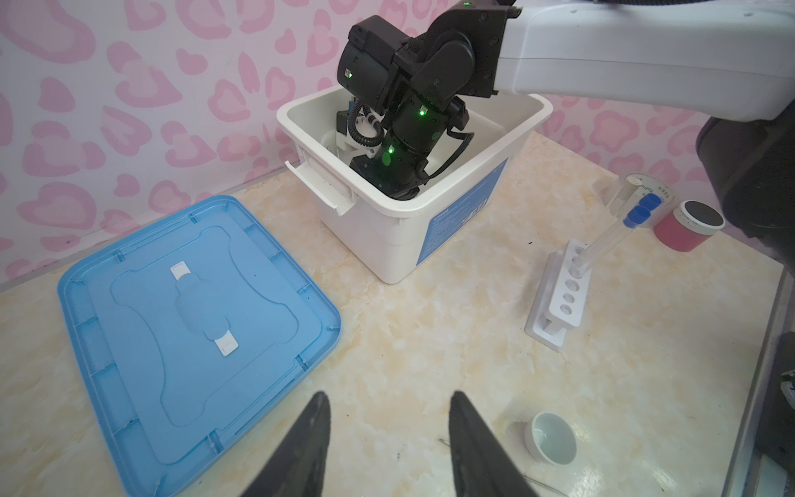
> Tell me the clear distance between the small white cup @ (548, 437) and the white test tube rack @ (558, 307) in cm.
8.7 cm.
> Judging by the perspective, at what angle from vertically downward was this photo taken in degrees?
39 degrees.
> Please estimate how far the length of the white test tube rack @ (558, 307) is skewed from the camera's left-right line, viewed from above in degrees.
59 degrees.
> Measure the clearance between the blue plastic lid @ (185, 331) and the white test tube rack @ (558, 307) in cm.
24.5 cm.
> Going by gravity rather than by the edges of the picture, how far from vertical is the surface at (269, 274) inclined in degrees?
89 degrees.
